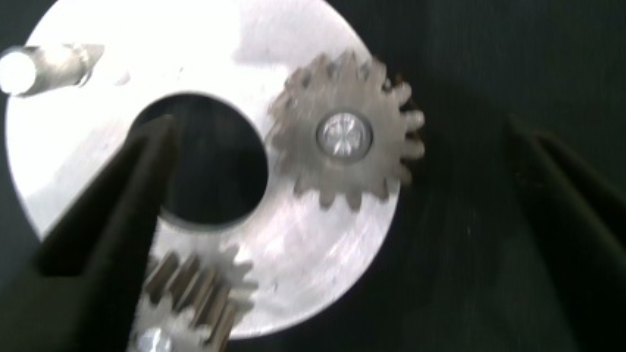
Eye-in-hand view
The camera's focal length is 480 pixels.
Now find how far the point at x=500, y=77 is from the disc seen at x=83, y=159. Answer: Best guess: 14.2 centimetres.
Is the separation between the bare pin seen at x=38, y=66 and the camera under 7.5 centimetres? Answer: nope
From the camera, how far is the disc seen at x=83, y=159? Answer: 16.4 centimetres, roughly.
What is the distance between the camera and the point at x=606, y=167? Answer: 15.7 centimetres, roughly.
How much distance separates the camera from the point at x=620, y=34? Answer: Its depth is about 14.4 centimetres.
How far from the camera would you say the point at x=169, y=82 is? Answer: Roughly 15.3 centimetres.
